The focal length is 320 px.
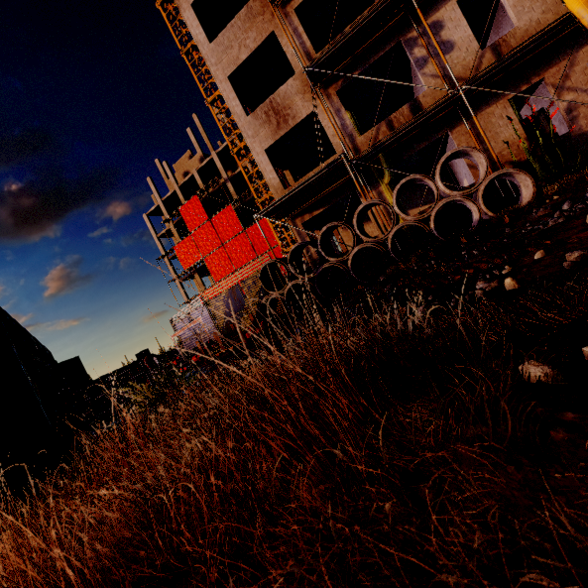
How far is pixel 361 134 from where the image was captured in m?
13.7

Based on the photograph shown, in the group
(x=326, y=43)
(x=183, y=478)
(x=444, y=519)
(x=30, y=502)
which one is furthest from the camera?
(x=326, y=43)

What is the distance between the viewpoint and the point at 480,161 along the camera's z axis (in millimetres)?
8631

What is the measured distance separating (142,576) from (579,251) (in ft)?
9.41

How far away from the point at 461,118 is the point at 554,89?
2783mm

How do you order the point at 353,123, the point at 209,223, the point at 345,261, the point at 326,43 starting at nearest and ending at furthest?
the point at 345,261 → the point at 353,123 → the point at 326,43 → the point at 209,223

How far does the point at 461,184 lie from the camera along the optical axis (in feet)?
61.6

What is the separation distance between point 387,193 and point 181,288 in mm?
42479

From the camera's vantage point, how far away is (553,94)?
1096 centimetres

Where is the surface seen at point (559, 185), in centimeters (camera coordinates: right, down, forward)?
(593, -242, 729)

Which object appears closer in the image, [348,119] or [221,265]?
[348,119]

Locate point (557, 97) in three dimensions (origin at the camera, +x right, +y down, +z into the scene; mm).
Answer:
(8910, -6654, 11072)

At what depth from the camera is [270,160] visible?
1550 centimetres

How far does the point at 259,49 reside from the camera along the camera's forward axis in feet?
48.7

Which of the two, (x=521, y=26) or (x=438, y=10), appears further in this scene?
(x=438, y=10)

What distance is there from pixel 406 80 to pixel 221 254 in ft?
104

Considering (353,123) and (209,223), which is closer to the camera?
(353,123)

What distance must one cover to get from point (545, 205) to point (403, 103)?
15.8 meters

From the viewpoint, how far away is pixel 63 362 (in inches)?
1125

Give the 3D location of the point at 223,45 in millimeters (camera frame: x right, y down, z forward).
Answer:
(-3397, -11901, 15246)

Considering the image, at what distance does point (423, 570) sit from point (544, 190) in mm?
9824

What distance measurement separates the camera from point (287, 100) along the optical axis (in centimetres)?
1456

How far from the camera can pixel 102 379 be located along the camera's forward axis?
31649 millimetres
